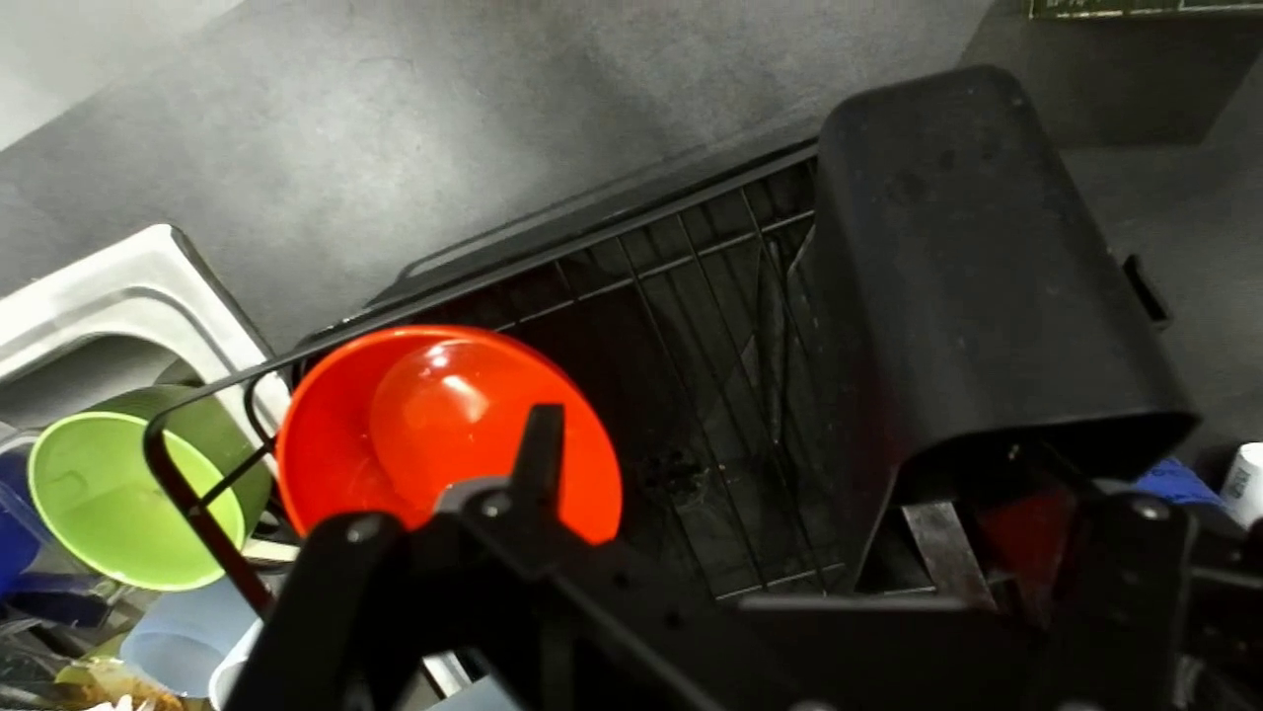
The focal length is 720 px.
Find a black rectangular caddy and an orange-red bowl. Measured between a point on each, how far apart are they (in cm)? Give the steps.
Black rectangular caddy: at (988, 277), depth: about 14.5 cm
Orange-red bowl: at (423, 424), depth: about 33.4 cm
Offset across the image: about 17.4 cm
Depth offset = 33.4 - 14.5 = 18.9 cm
Distance = sqrt(offset across the image^2 + depth offset^2) = sqrt(17.4^2 + 18.9^2) = 25.7 cm
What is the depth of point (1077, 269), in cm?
14.2
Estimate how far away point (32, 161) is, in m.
0.348
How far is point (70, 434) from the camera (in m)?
0.463
